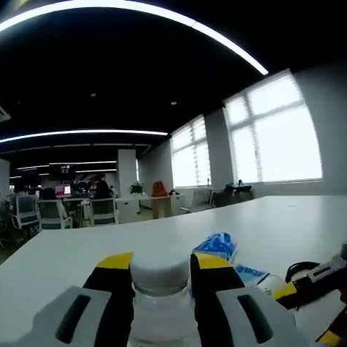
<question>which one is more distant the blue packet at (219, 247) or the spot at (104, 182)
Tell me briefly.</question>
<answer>The spot at (104, 182), it's more distant.</answer>
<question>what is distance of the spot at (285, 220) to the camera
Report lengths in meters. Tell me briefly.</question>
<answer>Looks like 0.61 m.</answer>
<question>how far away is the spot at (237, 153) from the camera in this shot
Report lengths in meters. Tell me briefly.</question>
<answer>Around 3.04 m.</answer>
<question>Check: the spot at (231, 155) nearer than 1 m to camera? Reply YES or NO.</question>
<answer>NO</answer>
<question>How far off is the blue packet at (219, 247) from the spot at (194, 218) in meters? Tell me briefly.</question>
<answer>About 0.61 m, straight-line.</answer>
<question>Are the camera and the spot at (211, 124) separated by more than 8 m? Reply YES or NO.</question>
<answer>NO</answer>
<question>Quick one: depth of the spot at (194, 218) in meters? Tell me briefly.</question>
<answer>Looks like 0.95 m.</answer>
